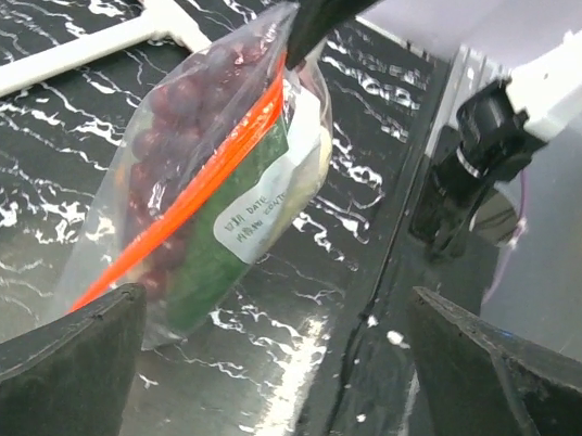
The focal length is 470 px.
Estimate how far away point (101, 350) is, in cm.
11.4
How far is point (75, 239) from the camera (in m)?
0.431
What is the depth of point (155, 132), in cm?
26.4
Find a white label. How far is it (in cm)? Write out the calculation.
Position in the image: (247, 222)
Edge pixels: (231, 250), (319, 117)
Size in the image = sqrt((319 - 231)**2 + (250 - 117)**2) = 159 px
Actual size ~ 9.2 cm
Distance = focal length * actual size / size in the image = 470 * 9.2 / 159 = 27.2 cm
